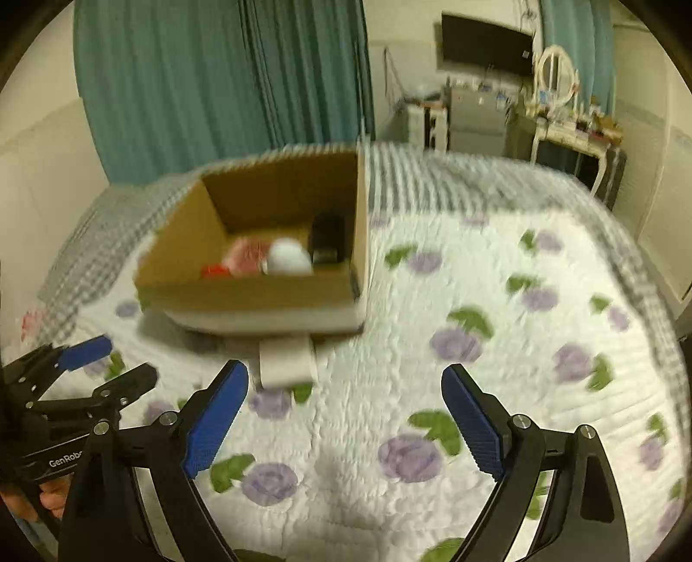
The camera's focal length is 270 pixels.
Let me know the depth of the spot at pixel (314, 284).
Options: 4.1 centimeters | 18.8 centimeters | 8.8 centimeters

18.8 centimeters

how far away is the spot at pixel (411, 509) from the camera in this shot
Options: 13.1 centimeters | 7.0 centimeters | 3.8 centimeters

13.1 centimeters

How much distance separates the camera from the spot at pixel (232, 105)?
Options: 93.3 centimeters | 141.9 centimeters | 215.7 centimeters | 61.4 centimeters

141.9 centimeters

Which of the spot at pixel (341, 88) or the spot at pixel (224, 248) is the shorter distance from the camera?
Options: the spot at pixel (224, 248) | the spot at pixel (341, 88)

the spot at pixel (224, 248)

